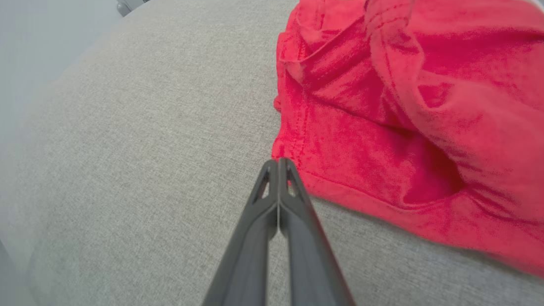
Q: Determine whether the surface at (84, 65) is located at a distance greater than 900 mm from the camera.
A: no
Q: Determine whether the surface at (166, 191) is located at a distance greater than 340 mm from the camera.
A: no
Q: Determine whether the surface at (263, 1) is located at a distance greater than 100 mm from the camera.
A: yes
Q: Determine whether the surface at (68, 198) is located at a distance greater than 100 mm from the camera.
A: yes
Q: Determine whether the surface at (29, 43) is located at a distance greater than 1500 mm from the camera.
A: no
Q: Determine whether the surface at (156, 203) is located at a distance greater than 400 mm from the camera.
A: no
